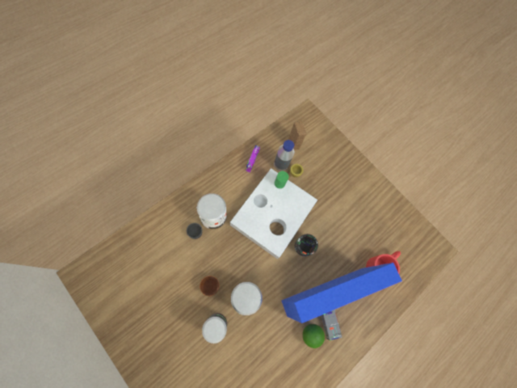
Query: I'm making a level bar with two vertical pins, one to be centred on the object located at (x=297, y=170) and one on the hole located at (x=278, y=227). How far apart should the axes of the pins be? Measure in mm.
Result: 196
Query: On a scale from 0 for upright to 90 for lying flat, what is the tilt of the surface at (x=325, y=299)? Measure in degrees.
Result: 90
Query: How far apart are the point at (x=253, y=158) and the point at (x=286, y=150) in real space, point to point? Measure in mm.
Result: 119
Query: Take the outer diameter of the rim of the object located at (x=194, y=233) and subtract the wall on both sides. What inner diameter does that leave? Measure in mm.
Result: 39
